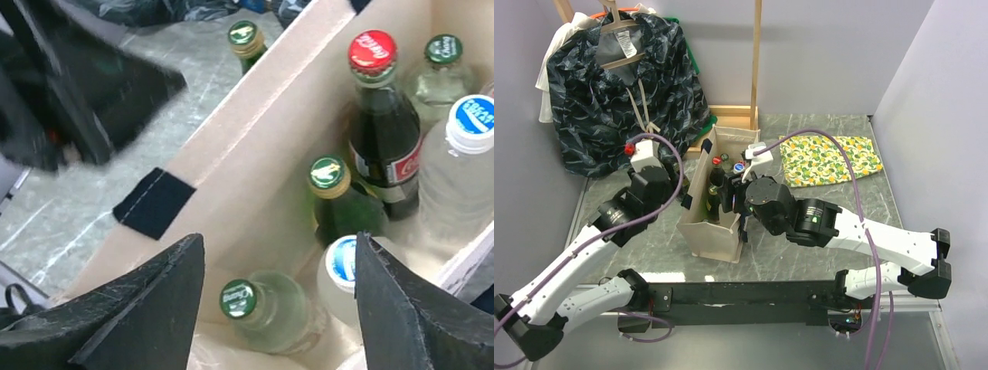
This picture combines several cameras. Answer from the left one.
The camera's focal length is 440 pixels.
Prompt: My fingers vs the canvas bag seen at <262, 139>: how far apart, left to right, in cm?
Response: left: 1.5 cm

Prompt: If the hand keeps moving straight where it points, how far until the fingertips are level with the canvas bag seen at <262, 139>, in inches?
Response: 4.9 in

